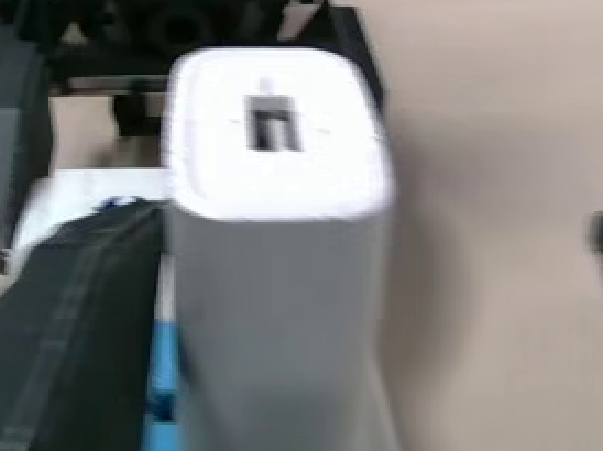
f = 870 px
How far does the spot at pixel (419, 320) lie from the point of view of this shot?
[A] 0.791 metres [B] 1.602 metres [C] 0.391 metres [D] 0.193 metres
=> [D]
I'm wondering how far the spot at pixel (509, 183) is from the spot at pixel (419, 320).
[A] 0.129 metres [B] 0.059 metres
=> [B]
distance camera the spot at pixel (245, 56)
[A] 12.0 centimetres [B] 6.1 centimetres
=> [A]
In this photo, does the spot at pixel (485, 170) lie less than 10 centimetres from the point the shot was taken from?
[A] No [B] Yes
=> [A]
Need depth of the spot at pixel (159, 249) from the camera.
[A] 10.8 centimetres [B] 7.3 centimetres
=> [A]
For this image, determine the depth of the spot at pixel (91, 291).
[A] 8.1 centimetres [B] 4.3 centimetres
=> [A]
